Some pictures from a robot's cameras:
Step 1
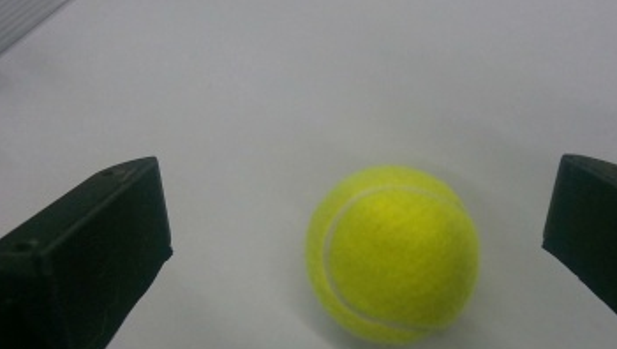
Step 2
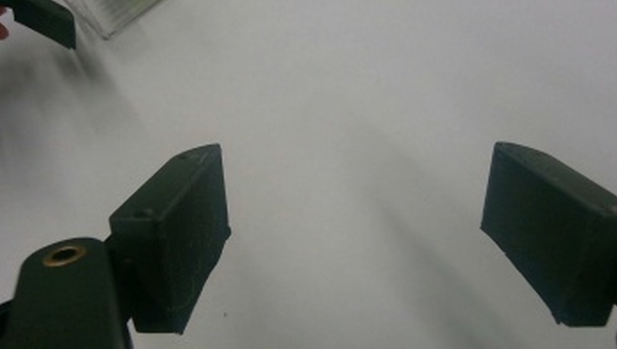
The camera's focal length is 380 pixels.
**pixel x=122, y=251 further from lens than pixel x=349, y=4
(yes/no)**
No.

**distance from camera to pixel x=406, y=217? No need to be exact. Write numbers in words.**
Seventeen centimetres.

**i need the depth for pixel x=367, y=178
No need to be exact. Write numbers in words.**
Eighteen centimetres.

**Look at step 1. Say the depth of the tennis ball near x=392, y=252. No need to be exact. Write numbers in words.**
Twelve centimetres.

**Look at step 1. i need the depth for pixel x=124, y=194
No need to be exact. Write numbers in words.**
Seven centimetres.

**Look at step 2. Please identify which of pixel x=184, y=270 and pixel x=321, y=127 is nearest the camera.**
Pixel x=184, y=270.

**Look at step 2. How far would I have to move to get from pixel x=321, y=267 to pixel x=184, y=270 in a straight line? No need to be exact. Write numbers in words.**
Ten centimetres.

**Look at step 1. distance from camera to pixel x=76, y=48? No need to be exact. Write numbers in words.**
Thirty-one centimetres.

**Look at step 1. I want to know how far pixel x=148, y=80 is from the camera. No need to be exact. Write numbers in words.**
Twenty-seven centimetres.

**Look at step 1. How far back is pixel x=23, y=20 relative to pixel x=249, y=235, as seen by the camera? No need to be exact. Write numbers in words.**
Fourteen centimetres.

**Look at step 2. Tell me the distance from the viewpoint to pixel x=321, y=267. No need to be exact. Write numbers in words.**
Seventeen centimetres.

